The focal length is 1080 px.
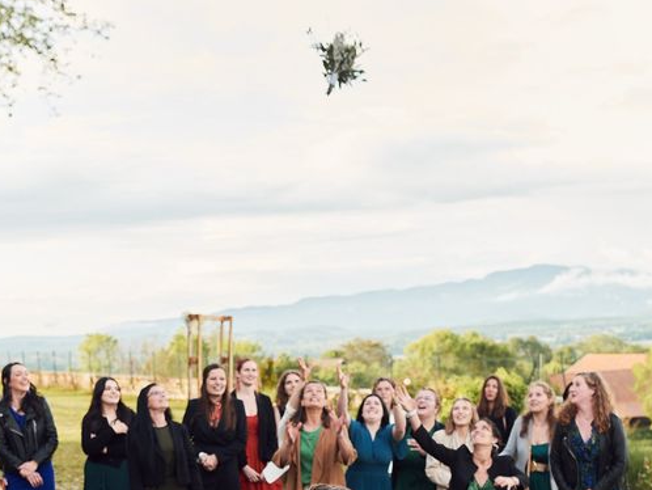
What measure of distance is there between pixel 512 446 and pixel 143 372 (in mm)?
33130

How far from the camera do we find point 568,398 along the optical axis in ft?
26.9

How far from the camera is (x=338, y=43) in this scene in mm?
7333

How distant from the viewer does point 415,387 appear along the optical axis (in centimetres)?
2682

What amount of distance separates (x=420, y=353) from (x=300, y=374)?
39.4 metres

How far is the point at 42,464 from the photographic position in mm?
9215

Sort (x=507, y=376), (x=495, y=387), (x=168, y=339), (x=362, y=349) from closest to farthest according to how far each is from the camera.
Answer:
(x=495, y=387)
(x=507, y=376)
(x=168, y=339)
(x=362, y=349)

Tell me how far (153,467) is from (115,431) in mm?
684

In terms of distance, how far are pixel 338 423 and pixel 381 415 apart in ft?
1.28

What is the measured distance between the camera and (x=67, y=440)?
23.2m

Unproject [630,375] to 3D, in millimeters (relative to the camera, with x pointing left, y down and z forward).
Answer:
(-12463, 5333, 44006)

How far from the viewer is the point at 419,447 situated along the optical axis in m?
8.72

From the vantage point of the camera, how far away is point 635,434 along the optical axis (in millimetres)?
28603

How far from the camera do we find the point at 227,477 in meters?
9.14

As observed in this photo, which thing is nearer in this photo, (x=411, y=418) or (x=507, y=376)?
(x=411, y=418)

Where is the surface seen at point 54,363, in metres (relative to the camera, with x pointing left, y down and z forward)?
(10.59, 4.62, 42.21)

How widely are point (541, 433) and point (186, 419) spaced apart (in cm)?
301

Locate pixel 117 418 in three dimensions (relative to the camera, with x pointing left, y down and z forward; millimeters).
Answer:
(1739, 1444, 9013)

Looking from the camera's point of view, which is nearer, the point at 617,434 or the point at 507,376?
the point at 617,434

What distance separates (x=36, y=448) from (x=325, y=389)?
253 cm

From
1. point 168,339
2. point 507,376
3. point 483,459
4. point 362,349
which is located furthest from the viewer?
point 362,349

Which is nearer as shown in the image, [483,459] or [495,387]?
[483,459]

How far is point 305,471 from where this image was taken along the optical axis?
871cm
